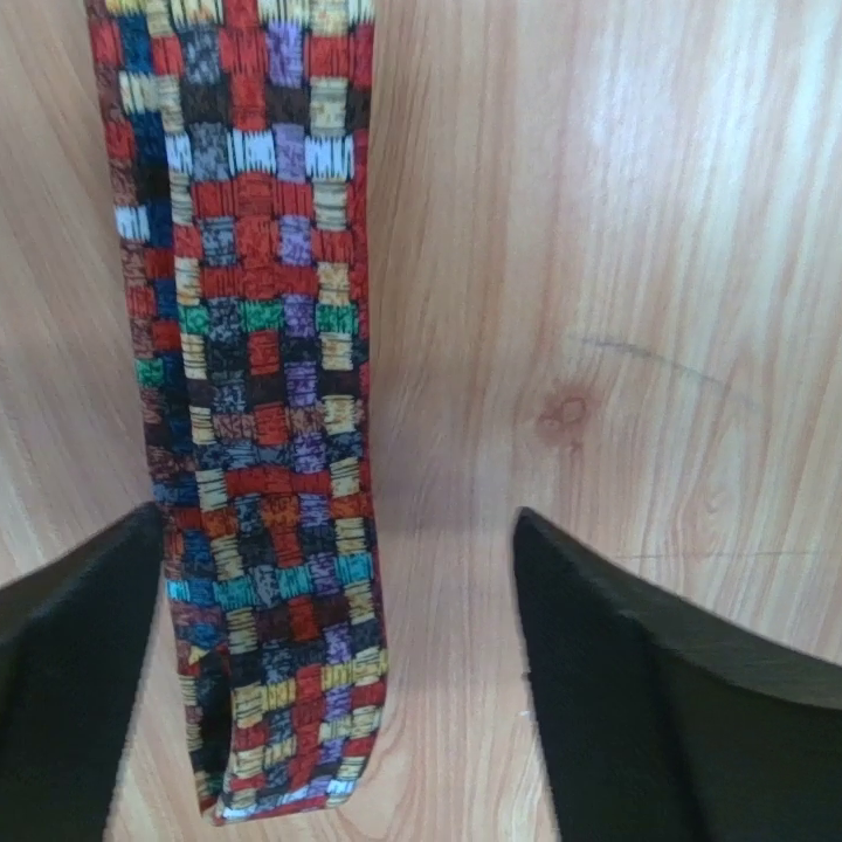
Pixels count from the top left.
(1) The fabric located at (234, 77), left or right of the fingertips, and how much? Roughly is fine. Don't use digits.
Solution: Left: fourteen millimetres.
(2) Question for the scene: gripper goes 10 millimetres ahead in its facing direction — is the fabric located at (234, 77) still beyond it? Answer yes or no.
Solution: Yes.
